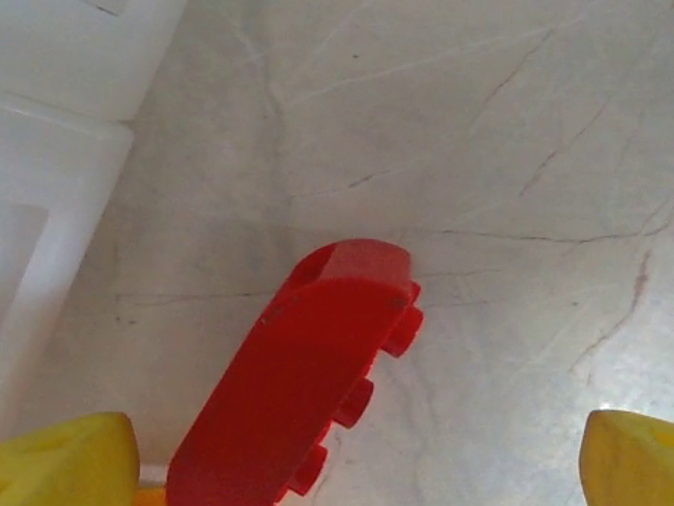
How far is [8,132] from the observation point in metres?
0.076

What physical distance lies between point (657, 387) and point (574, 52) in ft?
0.237

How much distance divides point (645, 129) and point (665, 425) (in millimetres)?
58

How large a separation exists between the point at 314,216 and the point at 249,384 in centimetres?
3.9

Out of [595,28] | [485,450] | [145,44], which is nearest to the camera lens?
[145,44]

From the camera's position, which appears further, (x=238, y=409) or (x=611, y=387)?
(x=611, y=387)

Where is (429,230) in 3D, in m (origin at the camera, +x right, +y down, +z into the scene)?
(0.019, -0.005, 0.119)

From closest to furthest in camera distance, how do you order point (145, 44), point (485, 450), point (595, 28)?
point (145, 44) < point (595, 28) < point (485, 450)

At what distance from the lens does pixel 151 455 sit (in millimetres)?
138

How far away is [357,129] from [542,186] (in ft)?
0.128

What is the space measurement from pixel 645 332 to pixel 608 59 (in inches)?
2.22

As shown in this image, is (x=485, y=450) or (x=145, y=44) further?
(x=485, y=450)

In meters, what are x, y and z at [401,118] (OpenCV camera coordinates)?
(0.013, -0.027, 0.115)

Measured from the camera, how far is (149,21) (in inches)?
3.17

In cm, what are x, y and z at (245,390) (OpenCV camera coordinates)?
(-1.5, 2.3, 9.8)

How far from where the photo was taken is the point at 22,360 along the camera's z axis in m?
0.096

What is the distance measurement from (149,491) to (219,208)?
0.068 meters

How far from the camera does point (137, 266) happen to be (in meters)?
0.128

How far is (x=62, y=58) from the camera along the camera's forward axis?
76 millimetres

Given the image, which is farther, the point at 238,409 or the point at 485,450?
the point at 485,450

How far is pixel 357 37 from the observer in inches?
4.41

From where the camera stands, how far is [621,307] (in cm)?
11.9

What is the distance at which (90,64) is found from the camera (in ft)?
0.259
